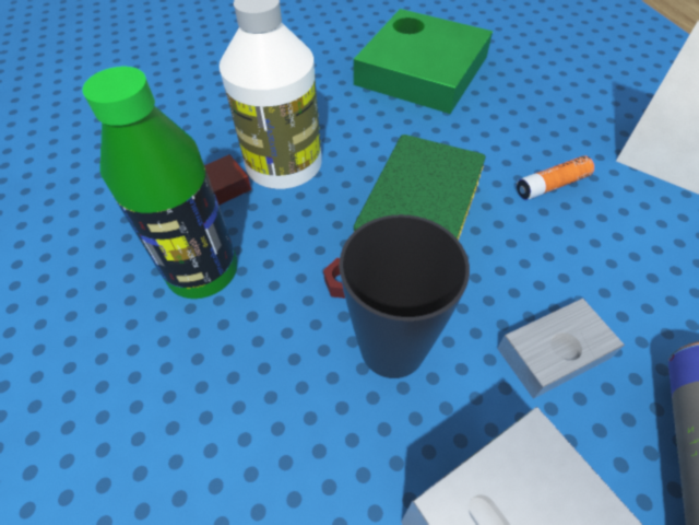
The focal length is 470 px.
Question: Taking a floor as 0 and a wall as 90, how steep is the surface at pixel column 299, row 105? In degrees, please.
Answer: 90 degrees

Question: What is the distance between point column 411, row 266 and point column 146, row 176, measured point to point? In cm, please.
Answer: 15.6 cm

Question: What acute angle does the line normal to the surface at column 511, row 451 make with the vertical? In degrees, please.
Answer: 0 degrees

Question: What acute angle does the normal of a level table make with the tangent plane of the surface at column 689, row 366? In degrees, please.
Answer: 22 degrees

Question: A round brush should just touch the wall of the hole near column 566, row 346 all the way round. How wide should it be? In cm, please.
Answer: 1.9 cm

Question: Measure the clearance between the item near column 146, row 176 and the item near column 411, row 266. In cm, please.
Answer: 9.6 cm

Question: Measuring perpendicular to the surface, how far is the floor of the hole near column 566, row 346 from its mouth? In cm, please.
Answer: 0.6 cm

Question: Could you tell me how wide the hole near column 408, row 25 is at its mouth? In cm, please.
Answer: 3.4 cm

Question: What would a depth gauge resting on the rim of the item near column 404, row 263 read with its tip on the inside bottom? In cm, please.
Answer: 9.5 cm

